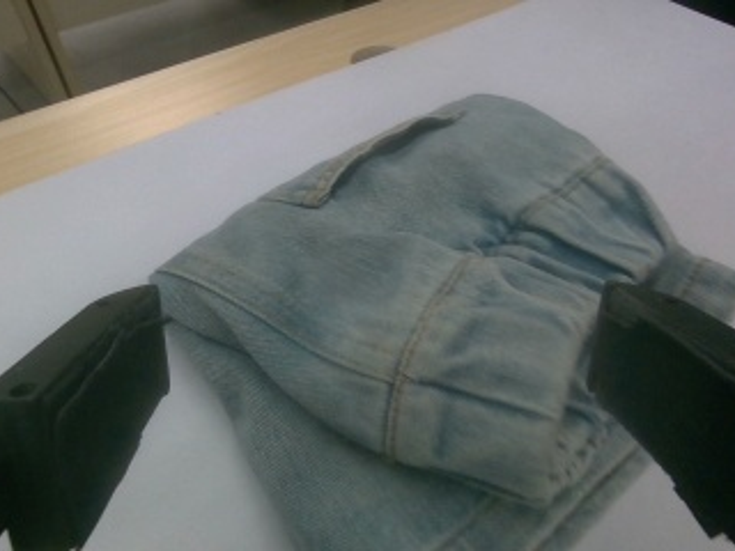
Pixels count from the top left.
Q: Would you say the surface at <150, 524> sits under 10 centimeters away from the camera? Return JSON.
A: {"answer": false}
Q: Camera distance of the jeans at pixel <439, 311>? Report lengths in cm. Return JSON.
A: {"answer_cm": 15.5}
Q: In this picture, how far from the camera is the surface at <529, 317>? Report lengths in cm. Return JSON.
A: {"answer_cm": 14.7}
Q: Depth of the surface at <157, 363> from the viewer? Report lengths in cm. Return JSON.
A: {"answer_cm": 8.7}
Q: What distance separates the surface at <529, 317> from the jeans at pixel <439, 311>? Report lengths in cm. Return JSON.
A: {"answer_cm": 2.6}
